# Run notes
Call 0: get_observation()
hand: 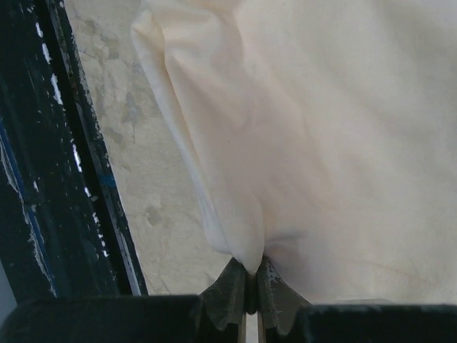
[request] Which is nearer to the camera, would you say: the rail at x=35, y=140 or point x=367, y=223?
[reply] Point x=367, y=223
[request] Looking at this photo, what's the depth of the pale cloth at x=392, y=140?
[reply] 15.5 centimeters
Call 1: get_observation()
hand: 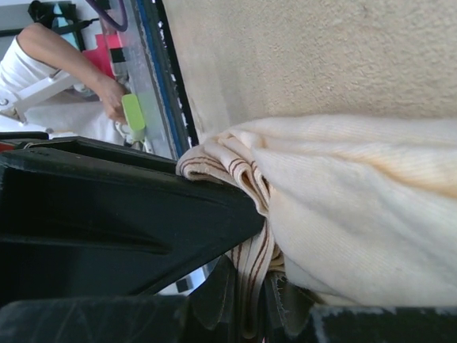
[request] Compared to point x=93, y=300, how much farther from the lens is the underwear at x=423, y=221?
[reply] 2.2 centimeters
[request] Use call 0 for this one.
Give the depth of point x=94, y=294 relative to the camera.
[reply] 26.9 centimeters
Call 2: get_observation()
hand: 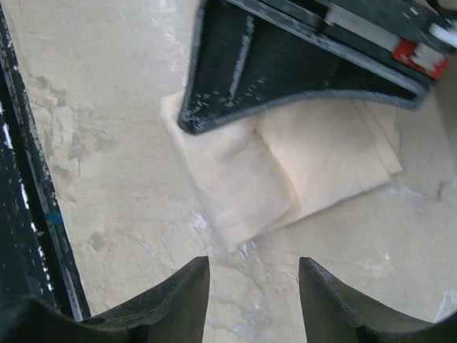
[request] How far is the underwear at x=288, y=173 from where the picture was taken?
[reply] 21.4 centimeters
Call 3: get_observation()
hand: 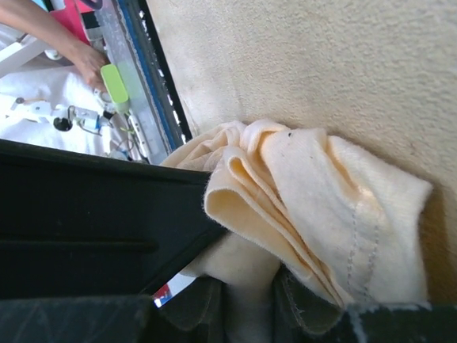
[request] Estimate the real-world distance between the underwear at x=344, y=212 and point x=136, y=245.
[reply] 6.1 centimeters
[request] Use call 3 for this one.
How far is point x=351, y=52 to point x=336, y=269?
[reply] 4.5 centimeters
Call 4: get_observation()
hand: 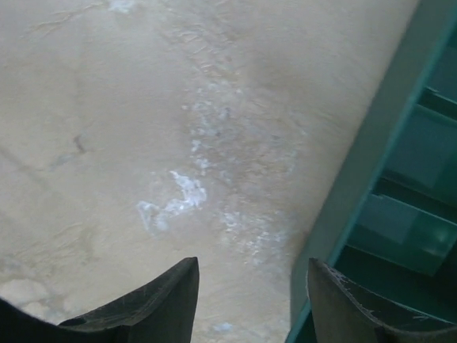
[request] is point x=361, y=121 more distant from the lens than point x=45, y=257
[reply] No
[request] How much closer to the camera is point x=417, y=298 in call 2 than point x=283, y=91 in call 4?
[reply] 4.2 centimeters
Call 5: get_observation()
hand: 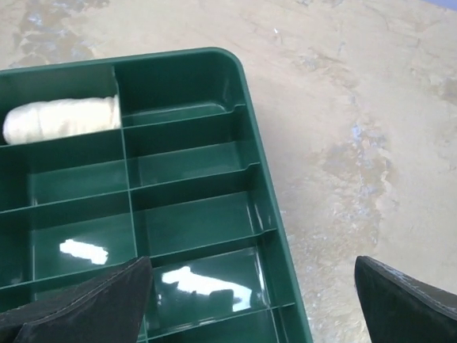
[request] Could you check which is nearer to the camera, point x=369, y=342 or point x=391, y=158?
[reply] Point x=369, y=342
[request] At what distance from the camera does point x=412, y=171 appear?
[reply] 38.8 centimeters
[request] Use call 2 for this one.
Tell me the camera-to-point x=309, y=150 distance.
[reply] 20.9 centimeters
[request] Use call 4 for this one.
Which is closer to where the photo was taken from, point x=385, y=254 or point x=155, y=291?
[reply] Point x=155, y=291
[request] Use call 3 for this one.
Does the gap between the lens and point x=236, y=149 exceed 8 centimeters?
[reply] Yes
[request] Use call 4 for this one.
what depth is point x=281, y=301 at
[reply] 28.5 centimeters
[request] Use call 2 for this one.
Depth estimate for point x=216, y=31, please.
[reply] 15.6 centimeters
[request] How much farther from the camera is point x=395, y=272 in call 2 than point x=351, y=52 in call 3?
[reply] 13.9 centimeters
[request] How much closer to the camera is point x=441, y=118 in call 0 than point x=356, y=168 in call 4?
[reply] 5.7 centimeters
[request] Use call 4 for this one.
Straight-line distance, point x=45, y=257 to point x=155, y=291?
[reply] 23.9 centimeters
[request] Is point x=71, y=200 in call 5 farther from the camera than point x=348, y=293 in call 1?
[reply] Yes
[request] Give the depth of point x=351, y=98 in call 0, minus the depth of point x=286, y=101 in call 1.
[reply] 5.1 centimeters
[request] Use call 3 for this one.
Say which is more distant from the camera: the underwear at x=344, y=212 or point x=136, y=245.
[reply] Point x=136, y=245
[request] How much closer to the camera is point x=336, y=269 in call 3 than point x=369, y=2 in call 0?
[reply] 6.8 centimeters
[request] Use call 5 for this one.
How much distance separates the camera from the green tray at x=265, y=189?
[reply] 29.7 centimeters
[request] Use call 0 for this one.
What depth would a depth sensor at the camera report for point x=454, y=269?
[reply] 16.1 centimeters
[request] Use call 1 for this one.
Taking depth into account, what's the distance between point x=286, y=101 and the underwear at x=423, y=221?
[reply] 5.9 centimeters
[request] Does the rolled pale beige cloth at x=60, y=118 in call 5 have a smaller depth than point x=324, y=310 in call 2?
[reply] No
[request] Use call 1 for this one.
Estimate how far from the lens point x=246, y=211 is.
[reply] 11.9 centimeters
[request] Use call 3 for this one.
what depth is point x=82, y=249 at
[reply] 9.3 centimeters
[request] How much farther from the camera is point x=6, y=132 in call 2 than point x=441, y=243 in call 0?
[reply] 10.7 centimeters
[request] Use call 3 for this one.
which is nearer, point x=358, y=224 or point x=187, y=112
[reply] Point x=358, y=224
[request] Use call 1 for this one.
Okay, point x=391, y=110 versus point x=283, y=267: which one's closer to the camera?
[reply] Point x=391, y=110
